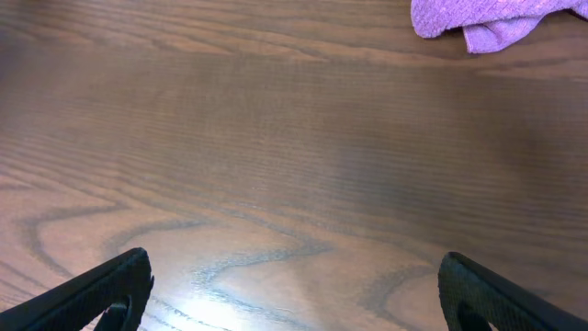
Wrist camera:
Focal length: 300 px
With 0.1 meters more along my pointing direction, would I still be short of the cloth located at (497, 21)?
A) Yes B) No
A
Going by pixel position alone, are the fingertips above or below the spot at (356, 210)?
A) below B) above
A
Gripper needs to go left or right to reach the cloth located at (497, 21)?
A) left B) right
B
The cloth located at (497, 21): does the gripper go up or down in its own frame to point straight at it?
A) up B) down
A
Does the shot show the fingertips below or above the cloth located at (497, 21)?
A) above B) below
B
